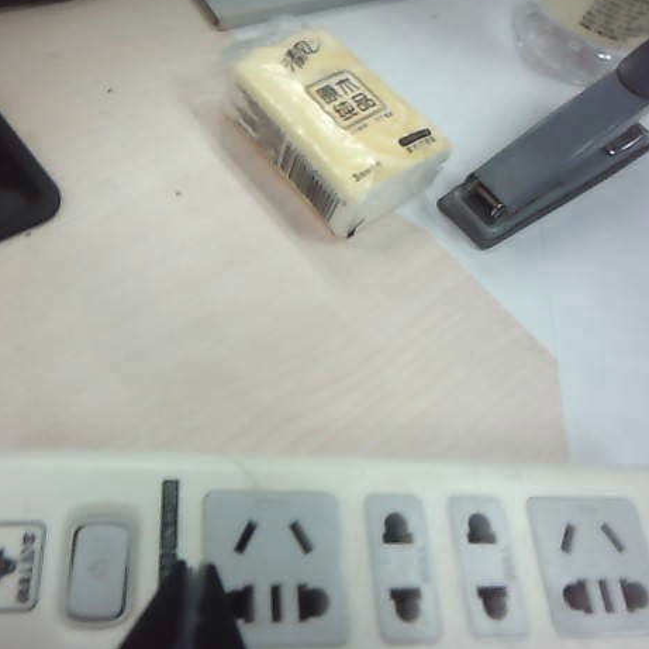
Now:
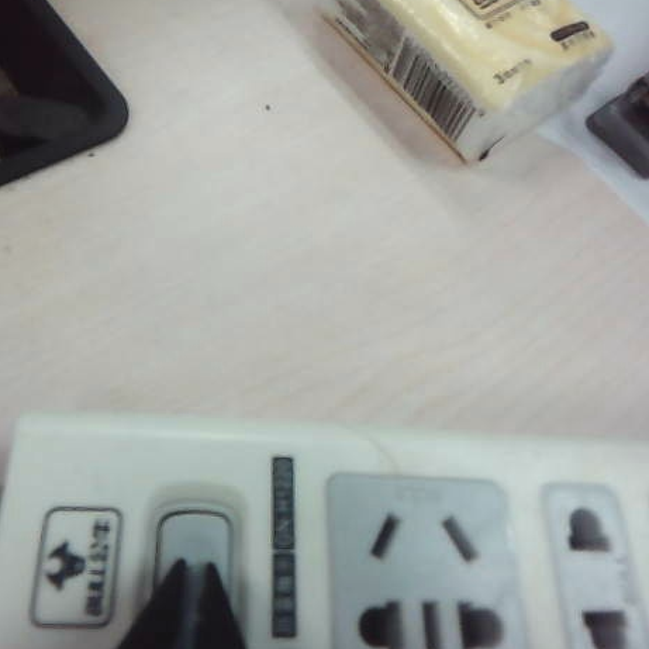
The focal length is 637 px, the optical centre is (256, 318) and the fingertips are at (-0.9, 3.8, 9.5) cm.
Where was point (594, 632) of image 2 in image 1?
[397, 603]
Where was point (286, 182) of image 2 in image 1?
[191, 255]
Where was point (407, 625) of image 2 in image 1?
[259, 602]
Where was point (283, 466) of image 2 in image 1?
[171, 487]
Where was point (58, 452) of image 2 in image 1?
out of view
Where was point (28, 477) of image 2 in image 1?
out of view
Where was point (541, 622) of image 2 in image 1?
[358, 597]
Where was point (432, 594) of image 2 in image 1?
[279, 579]
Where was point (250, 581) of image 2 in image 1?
[141, 574]
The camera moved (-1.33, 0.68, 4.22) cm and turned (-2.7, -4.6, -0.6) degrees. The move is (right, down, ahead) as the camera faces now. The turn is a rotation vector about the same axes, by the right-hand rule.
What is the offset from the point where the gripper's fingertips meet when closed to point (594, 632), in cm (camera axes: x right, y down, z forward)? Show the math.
Match in image 1: (397, 603)
Lens distortion: small
With the camera's turn undone = (397, 603) rotated by (2.7, 4.6, 0.6) degrees = (445, 575)
Shift in x = 445 - 594 = -149 px
Pixels from centre = 445 - 256 = 189 px
Depth = (focal length * move right - pixels from centre * move ahead) / shift = (637 * (-1.33) - 189 * 4.22) / (-149) = (-847.21 - 797.58) / (-149) = -1644.79 / (-149) = 11.0 cm
Right of the camera = (x - centre x) * depth / focal length = (594 - 256) * 11.0 / 637 = 5.8 cm
Down from the camera = (y - centre y) * depth / focal length = (632 - 318) * 11.0 / 637 = 5.4 cm
Offset = (right, down, depth) - fingertips = (5.8, 5.4, 11.0) - (-0.9, 3.8, 9.5) = (6.7, 1.6, 1.5) cm
If I closed now, would that point be between the fingertips? no
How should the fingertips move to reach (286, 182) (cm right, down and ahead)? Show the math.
Match in image 1: (191, 255)
Lens distortion: small
With the camera's turn undone = (191, 255) rotated by (2.7, 4.6, 0.6) degrees = (243, 224)
Shift in x = 243 - 286 = -43 px
Pixels from centre = 243 - 256 = -13 px
Depth = (focal length * move right - pixels from centre * move ahead) / shift = (637 * (-1.33) - (-13) * 4.22) / (-43) = (-847.21 - (-54.86)) / (-43) = -792.35 / (-43) = 18.4 cm
Right of the camera = (x - centre x) * depth / focal length = (286 - 256) * 18.4 / 637 = 0.9 cm
Down from the camera = (y - centre y) * depth / focal length = (182 - 318) * 18.4 / 637 = -3.9 cm
Offset = (right, down, depth) - fingertips = (0.9, -3.9, 18.4) - (-0.9, 3.8, 9.5) = (1.8, -7.7, 8.9) cm
If I closed now, would that point be between the fingertips? no
